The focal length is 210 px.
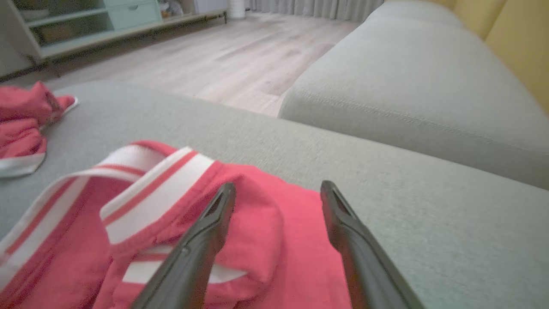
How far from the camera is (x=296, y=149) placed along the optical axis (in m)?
0.243

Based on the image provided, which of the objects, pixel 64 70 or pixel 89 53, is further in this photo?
pixel 89 53

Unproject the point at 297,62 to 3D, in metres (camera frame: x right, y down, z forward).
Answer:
(0.162, -0.801, 1.545)

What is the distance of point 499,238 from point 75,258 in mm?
298

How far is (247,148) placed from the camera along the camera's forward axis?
24.0cm

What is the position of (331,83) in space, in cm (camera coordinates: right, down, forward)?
(12.2, -19.0, 45.4)

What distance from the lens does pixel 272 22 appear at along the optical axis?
8.647 ft

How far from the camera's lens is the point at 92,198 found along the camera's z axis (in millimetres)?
118

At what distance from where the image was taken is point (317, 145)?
25.2cm

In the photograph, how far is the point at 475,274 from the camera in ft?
0.466

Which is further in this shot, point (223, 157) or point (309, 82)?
point (309, 82)

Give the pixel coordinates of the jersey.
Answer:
(171,223)

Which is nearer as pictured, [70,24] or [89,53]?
[70,24]

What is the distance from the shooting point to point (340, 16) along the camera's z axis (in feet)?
9.125

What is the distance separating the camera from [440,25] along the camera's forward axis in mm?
922

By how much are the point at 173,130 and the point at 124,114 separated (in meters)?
0.095

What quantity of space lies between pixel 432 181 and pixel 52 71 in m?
2.312

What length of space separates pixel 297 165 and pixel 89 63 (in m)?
2.151
